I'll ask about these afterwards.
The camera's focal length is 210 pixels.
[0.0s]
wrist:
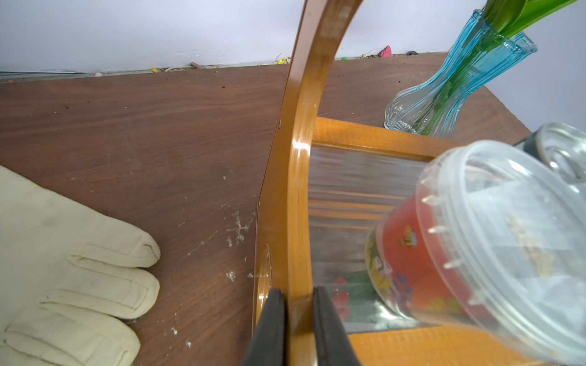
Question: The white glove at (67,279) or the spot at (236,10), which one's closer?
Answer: The white glove at (67,279).

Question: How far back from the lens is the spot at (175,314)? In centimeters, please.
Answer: 21.4 cm.

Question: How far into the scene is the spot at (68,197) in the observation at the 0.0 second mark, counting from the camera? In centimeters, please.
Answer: 23.3 cm.

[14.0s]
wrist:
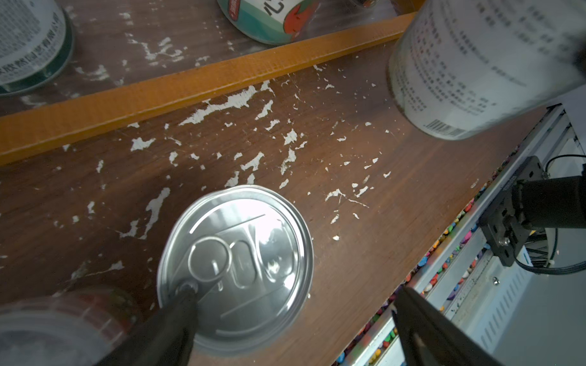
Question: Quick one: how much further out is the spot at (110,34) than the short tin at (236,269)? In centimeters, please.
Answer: 4.3 cm.

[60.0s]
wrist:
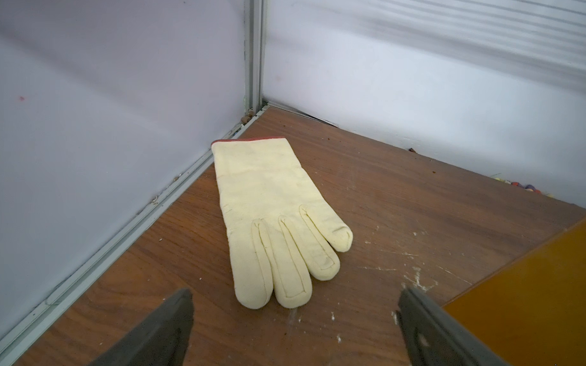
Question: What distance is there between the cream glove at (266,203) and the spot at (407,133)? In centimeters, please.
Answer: 34.7 cm.

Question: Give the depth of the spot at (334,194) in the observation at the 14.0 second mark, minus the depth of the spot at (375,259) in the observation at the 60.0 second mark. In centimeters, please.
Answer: -5.7 cm.

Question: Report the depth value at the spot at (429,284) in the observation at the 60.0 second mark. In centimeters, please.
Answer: 25.0 cm.

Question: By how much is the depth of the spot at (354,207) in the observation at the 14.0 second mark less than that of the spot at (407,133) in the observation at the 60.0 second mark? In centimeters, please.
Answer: 24.0 cm.

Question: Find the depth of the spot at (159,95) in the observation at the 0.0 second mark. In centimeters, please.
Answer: 32.3 cm.

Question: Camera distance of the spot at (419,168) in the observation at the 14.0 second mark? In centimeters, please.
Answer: 25.5 cm.

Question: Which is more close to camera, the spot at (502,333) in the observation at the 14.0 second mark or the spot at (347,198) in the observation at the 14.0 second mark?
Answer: The spot at (347,198) in the observation at the 14.0 second mark.

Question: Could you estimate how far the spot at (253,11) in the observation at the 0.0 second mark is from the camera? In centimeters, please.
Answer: 35.9 cm.

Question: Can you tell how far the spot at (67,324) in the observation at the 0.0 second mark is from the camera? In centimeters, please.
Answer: 18.2 cm.

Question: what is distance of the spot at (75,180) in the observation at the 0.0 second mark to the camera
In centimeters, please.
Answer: 24.2 cm.

